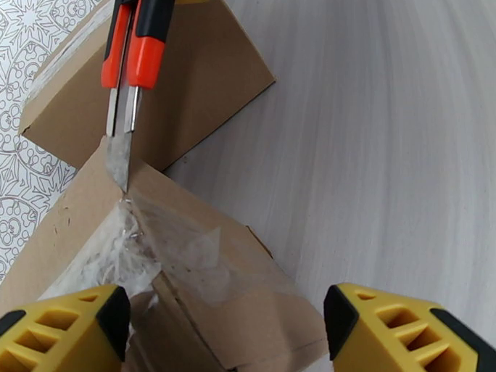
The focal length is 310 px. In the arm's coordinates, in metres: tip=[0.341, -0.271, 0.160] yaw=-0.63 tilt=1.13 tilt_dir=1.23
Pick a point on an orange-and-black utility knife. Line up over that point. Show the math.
Orange-and-black utility knife: pixel (138, 54)
Going straight down, the gripper lands at: (326, 310)
Gap right in the image ≈ -0.016 m
Gap up in the image ≈ 0.086 m
Image right, in the arm's axes = (cos(yaw), sin(yaw)) = (cos(-0.63), sin(-0.63)) = (0.808, -0.589)
Image up, in the arm's axes = (-sin(yaw), cos(yaw)) = (0.589, 0.808)
Move = gap right × image right + gap up × image up = -0.016 × (0.808, -0.589) + 0.086 × (0.589, 0.808) = (0.038, 0.079) m
New position = tip + move = (0.341, -0.271) + (0.038, 0.079) = (0.379, -0.192) m
Distance to move = √(0.038² + 0.079²) = 0.088 m
Lined up already (within 0.02 m)? 0.088 ≥ 0.02, so no
